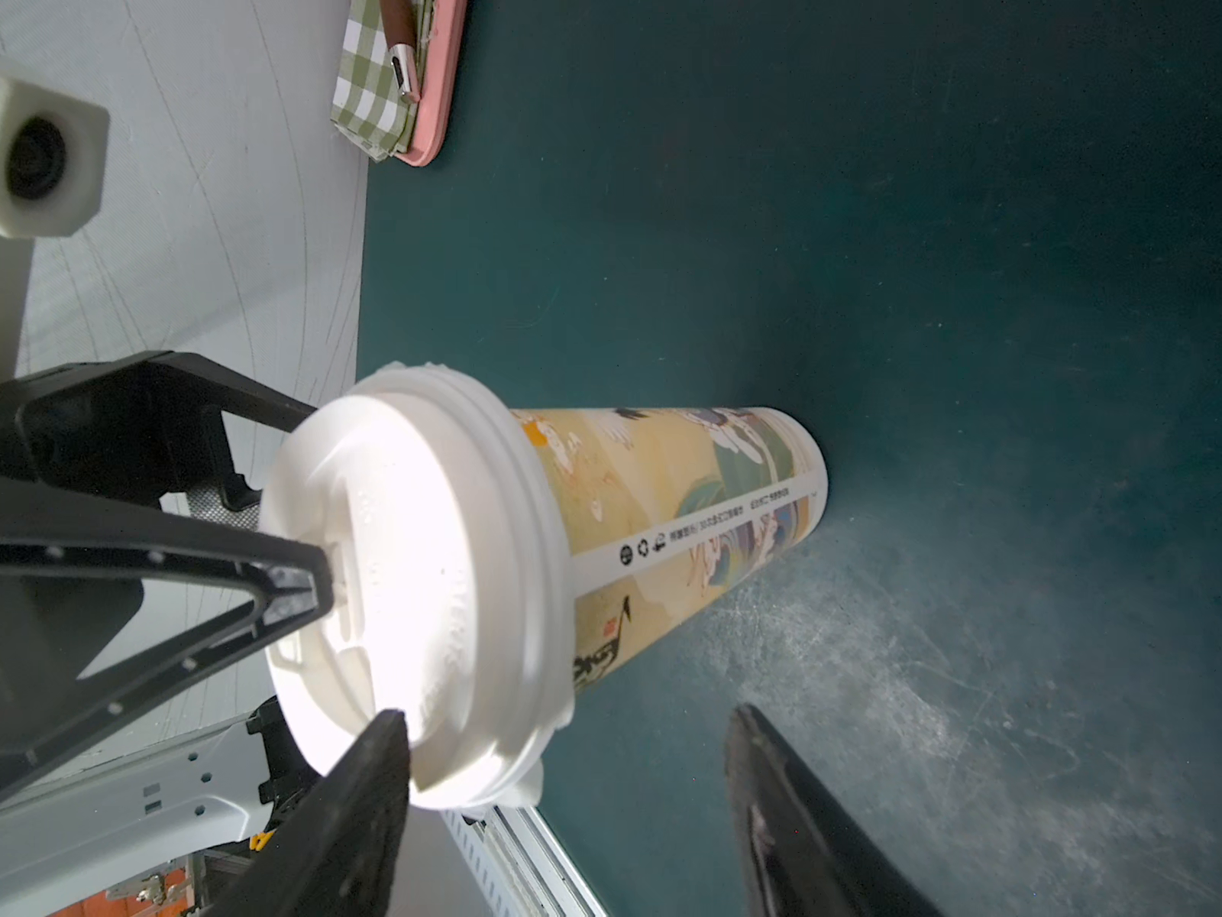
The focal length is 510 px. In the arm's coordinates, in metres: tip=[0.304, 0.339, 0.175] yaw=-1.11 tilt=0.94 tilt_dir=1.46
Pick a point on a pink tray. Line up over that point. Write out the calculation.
Pink tray: pixel (445, 103)
Going straight down, the gripper lands at: (553, 744)
Gap right in the picture ≈ -0.293 m
Gap up in the picture ≈ 0.304 m
Picture right, in the arm's axes = (cos(yaw), sin(yaw)) = (cos(-1.11), sin(-1.11)) = (0.445, -0.896)
Picture up, in the arm's axes = (-sin(yaw), cos(yaw)) = (0.896, 0.445)
Move = gap right * picture right + gap up * picture up = -0.293 * (0.445, -0.896) + 0.304 * (0.896, 0.445) = (0.142, 0.398) m
Target = tip + move = (0.304, 0.339) + (0.142, 0.398) = (0.446, 0.737) m
Length of the move = sqrt(0.142^2 + 0.398^2) = 0.423 m
Lined up before the move (within 0.02 m)? 0.423 >= 0.02, so no
